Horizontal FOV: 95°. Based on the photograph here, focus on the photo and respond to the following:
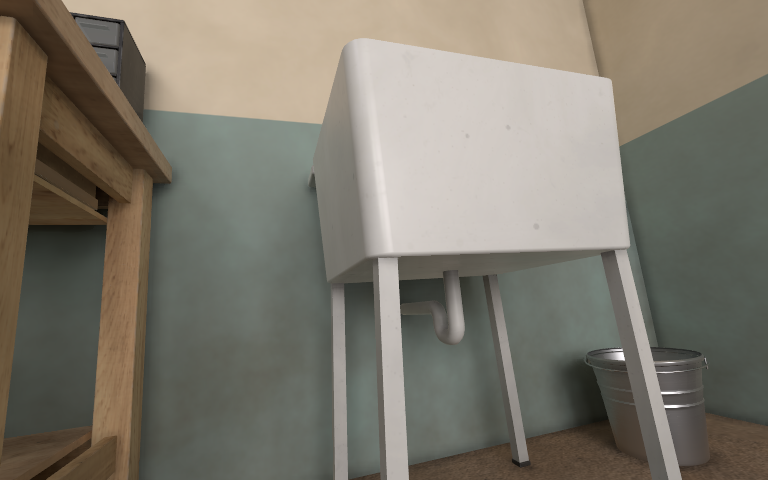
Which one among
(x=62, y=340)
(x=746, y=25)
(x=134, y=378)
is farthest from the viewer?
(x=746, y=25)

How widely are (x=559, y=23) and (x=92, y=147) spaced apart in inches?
72.15

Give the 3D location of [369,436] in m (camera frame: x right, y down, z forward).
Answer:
(-0.041, 0.555, 0.997)

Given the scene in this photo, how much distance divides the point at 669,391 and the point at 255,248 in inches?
45.63

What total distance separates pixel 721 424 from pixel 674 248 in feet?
1.94

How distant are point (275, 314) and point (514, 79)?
814 mm

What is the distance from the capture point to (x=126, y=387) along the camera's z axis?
76.7 cm

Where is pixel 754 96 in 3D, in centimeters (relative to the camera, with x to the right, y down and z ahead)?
(115.5, -44.7, 109.9)

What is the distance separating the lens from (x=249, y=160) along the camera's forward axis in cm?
105.5

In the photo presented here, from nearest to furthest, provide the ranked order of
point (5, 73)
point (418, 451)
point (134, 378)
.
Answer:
point (5, 73) < point (134, 378) < point (418, 451)

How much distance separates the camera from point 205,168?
3.321 ft

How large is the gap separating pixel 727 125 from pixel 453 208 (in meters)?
1.24

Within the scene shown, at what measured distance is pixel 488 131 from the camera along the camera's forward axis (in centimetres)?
59.0

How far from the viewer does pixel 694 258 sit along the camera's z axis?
126.2 cm

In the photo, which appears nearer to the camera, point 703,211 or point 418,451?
point 418,451

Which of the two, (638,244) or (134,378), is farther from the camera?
(638,244)

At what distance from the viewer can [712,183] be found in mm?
1207

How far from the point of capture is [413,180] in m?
0.53

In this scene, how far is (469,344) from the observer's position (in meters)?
1.15

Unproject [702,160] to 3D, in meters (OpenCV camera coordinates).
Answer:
(1.115, -0.278, 1.234)

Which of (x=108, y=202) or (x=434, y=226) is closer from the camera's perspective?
(x=434, y=226)

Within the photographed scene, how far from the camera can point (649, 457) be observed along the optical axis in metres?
0.62

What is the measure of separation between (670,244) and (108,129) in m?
1.76
